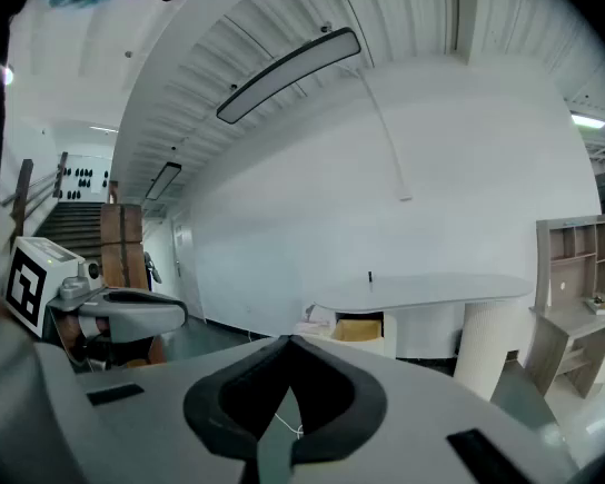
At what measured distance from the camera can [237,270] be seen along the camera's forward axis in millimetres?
1951

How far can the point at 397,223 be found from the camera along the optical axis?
1.124m

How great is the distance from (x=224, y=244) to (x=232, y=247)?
202 mm

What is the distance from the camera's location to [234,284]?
198.9 cm

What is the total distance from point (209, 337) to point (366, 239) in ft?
7.758

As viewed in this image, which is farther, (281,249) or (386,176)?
(281,249)

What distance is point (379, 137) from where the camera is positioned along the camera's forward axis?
1155 millimetres

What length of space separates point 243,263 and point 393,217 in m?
1.606

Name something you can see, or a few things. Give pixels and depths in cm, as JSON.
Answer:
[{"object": "table", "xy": [419, 294], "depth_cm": 69.4}]

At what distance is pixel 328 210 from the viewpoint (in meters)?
1.372

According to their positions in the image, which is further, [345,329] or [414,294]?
[345,329]

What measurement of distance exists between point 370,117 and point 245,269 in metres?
1.961

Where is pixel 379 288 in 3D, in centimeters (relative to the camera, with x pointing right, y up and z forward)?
(45.8, -27.0, 92.7)

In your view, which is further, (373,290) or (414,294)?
(373,290)

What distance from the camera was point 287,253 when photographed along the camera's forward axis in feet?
5.171

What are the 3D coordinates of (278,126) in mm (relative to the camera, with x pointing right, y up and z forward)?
(-238, 1253, 1616)

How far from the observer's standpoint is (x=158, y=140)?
1484 millimetres

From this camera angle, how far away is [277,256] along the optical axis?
163.5cm
